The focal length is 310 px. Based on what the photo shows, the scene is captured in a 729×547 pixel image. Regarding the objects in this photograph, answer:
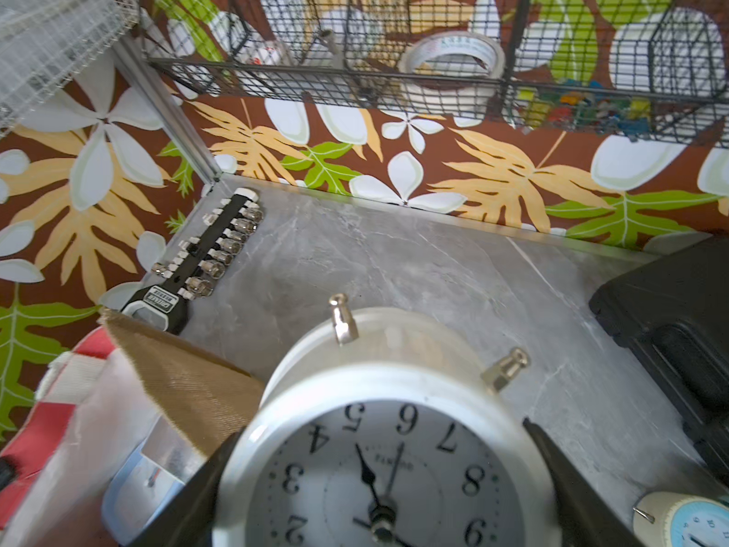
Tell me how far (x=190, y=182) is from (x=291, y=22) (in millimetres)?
463

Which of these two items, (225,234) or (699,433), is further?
(225,234)

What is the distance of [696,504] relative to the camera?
0.960ft

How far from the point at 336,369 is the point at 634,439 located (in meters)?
0.47

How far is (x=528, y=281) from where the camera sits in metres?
0.48

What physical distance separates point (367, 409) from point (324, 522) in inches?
1.20

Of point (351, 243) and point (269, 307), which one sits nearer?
point (269, 307)

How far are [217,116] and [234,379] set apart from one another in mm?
489

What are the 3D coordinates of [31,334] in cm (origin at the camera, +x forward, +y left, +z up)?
(50.0, 54.0, -9.2)

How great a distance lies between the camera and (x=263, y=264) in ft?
1.88

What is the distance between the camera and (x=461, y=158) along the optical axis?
47.7 cm

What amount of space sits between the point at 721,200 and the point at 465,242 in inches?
12.28

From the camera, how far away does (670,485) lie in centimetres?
34.0

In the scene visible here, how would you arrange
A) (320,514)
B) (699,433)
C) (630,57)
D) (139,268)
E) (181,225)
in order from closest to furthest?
(320,514) → (630,57) → (699,433) → (139,268) → (181,225)

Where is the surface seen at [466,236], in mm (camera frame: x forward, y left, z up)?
(531, -176, 59)

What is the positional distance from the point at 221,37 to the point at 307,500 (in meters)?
0.57

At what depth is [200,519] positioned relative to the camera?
0.203 feet

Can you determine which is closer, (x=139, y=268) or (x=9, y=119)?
(x=9, y=119)

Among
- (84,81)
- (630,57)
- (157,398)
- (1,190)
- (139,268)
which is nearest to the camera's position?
(157,398)

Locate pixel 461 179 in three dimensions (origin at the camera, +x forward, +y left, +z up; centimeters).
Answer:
(51.2, -16.1, 14.4)

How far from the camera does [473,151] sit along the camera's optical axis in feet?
1.51

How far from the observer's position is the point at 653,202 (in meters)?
0.42

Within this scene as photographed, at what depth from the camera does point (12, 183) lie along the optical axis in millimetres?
442
